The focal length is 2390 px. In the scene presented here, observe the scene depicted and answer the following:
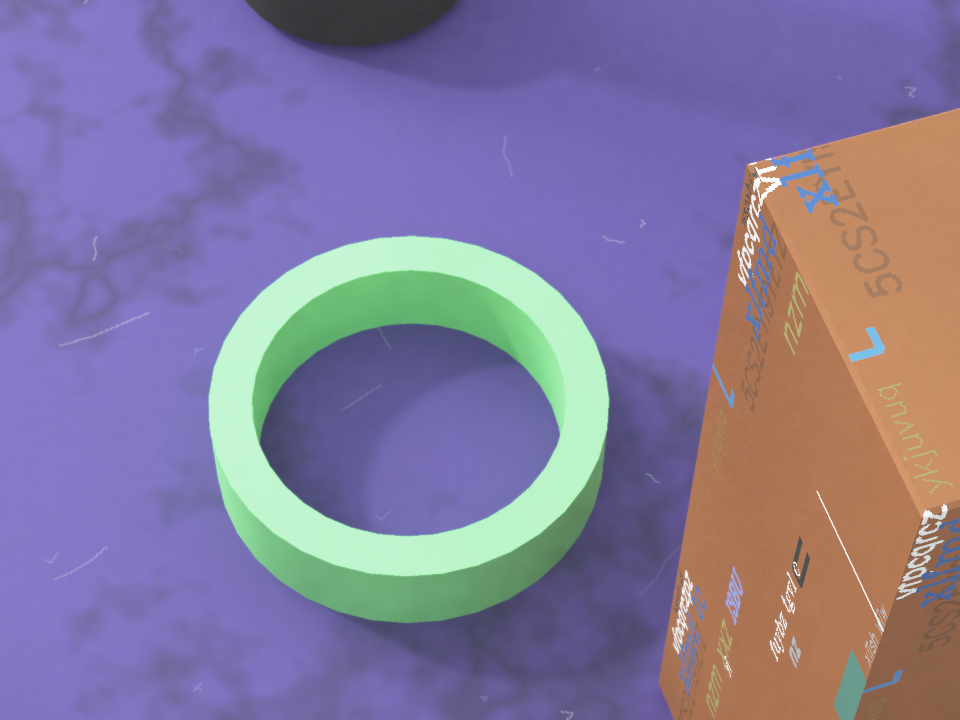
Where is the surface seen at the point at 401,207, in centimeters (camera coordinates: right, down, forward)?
(-2.1, -4.1, 64.0)

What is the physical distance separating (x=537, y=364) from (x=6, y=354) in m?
0.14

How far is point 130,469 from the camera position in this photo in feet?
1.95

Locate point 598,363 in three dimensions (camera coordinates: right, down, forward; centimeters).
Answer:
(2.9, 0.1, 58.5)

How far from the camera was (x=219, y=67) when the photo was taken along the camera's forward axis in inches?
26.20

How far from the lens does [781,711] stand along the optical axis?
466mm

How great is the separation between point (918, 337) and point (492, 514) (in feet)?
0.74

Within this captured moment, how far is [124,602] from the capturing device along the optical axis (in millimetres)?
575

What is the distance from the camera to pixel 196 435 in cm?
60.0

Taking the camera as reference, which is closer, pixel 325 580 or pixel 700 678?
pixel 700 678

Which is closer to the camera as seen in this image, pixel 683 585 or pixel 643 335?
pixel 683 585

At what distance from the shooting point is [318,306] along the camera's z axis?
599 mm

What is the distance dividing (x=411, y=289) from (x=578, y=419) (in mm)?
61

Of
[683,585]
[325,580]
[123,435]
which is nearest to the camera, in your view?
[683,585]

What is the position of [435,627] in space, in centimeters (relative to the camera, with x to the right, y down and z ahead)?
(-1.1, 6.4, 57.2)

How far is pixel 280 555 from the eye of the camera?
56.6 cm

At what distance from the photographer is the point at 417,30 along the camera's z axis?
668mm

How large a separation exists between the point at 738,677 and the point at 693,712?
49 mm

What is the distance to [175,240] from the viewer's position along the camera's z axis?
63.3 centimetres

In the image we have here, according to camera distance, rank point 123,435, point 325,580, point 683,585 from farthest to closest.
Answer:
point 123,435, point 325,580, point 683,585

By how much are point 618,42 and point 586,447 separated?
0.490 feet

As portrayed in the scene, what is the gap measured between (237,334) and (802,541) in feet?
0.68
